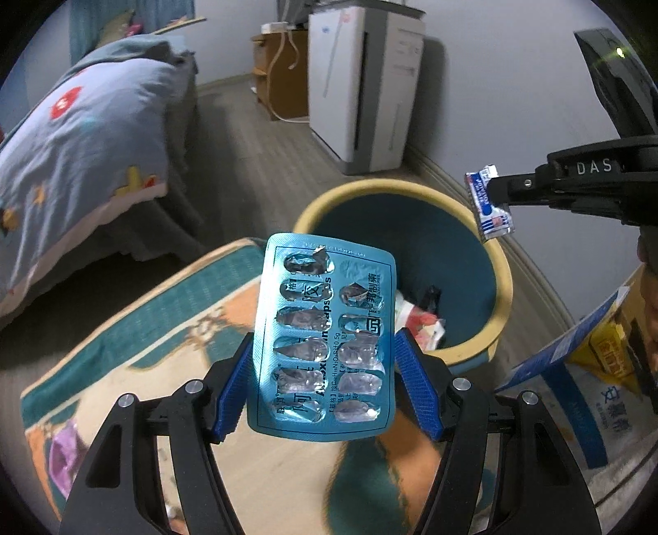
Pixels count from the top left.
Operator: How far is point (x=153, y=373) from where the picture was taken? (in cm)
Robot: I'd say 19.8 cm.
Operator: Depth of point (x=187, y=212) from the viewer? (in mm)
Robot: The camera is 471 mm from point (x=187, y=212).
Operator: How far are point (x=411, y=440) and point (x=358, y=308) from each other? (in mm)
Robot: I'd say 151 mm.
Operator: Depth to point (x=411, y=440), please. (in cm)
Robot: It's roughly 17.4 cm from the lens.
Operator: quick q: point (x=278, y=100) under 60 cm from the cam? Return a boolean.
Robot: false
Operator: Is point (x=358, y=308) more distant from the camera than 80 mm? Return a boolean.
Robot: true
